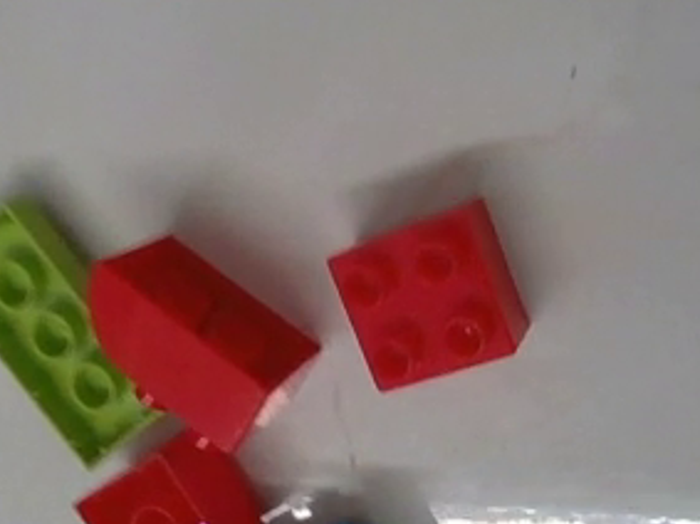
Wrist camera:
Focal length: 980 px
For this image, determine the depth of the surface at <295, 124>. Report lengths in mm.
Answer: 220
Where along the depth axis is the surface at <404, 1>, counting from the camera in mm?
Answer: 206
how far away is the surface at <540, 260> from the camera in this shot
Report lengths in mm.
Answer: 208
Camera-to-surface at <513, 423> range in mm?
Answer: 218
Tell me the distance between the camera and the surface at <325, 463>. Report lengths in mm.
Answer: 236
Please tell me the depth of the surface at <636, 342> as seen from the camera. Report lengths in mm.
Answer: 205
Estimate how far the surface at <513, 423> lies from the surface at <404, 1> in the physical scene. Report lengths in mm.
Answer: 95
